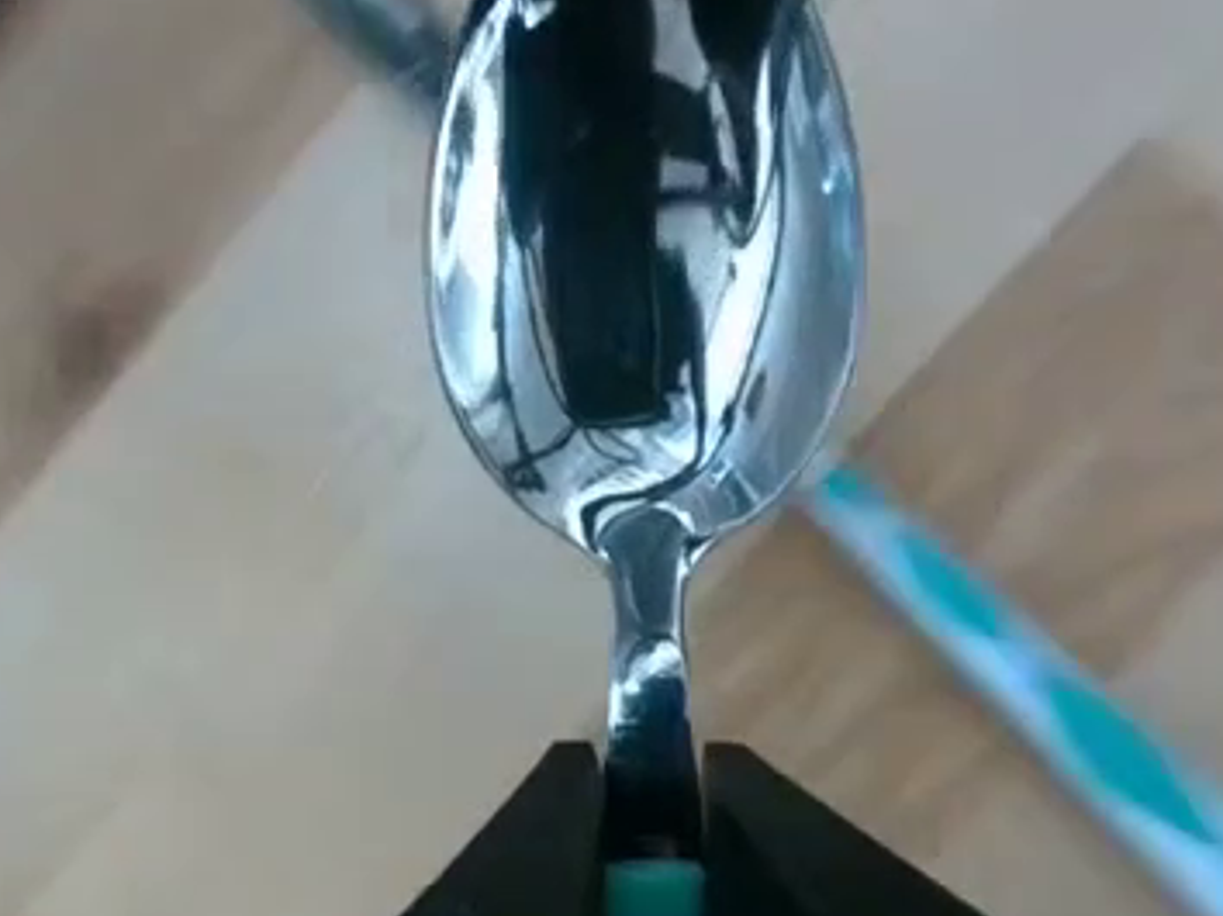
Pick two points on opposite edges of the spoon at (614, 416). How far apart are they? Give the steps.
True size: about 3.6 cm
Opposite edges: (457, 416), (830, 416)
Apparent size = 830 - 457 = 373 px
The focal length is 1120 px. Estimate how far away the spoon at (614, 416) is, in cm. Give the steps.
Depth = focal length * true size / apparent size = 1120 * 3.6 / 373 = 10.8 cm
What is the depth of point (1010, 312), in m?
0.147
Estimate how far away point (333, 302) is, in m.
0.163
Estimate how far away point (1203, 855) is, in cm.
13.8
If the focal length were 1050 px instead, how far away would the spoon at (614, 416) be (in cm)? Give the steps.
Depth = focal length * true size / apparent size = 1050 * 3.6 / 373 = 10.1 cm
